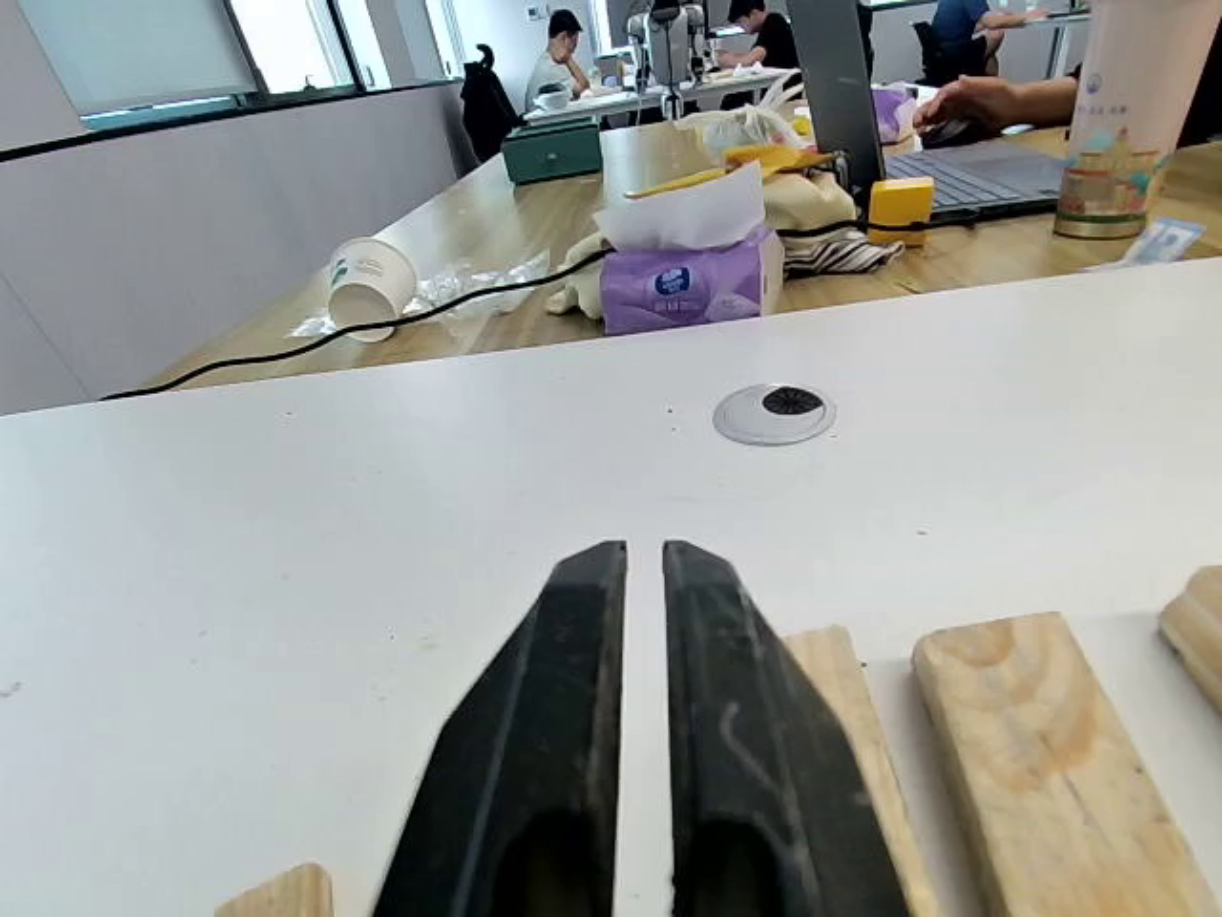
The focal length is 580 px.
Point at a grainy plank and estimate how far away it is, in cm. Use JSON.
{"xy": [1075, 835], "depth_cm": 11.9}
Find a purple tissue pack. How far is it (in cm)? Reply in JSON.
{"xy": [655, 291], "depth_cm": 39.5}
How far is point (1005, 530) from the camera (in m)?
0.203
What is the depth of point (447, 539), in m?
0.249
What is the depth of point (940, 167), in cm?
62.0
